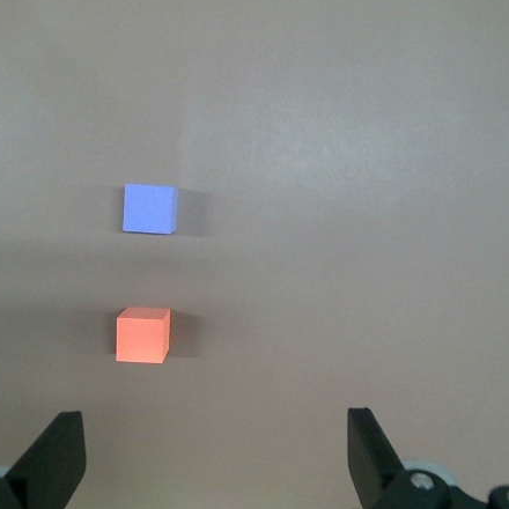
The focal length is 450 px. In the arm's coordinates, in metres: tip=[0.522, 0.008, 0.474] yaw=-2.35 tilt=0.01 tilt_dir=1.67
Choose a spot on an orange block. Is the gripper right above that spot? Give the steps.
Orange block: pixel (141, 334)
Spot straight below the gripper: (237, 254)
Error right in the image ≈ -0.128 m
Error up in the image ≈ -0.098 m
Image right, in the arm's axes = (cos(yaw), sin(yaw)) = (cos(-2.35), sin(-2.35)) = (-0.703, -0.711)
Image up, in the arm's axes = (-sin(yaw), cos(yaw)) = (0.711, -0.703)
Move = error right × image right + error up × image up = -0.128 × (-0.703, -0.711) + (-0.098) × (0.711, -0.703) = (0.020, 0.160) m
Target = tip + move = (0.522, 0.008) + (0.020, 0.160) = (0.542, 0.168) m
Length of the move = √(0.020² + 0.160²) = 0.161 m
Lined up (within 0.02 m)? 0.161 ≥ 0.02, so no
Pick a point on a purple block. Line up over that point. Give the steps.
Purple block: pixel (148, 209)
Spot straight below the gripper: (237, 254)
Error right in the image ≈ -0.110 m
Error up in the image ≈ 0.066 m
Image right, in the arm's axes = (cos(yaw), sin(yaw)) = (cos(-2.35), sin(-2.35)) = (-0.703, -0.711)
Image up, in the arm's axes = (-sin(yaw), cos(yaw)) = (0.711, -0.703)
Move = error right × image right + error up × image up = -0.110 × (-0.703, -0.711) + 0.066 × (0.711, -0.703) = (0.124, 0.032) m
Target = tip + move = (0.522, 0.008) + (0.124, 0.032) = (0.646, 0.040) m
Length of the move = √(0.124² + 0.032²) = 0.128 m
Lined up already (within 0.02 m)? 0.128 ≥ 0.02, so no
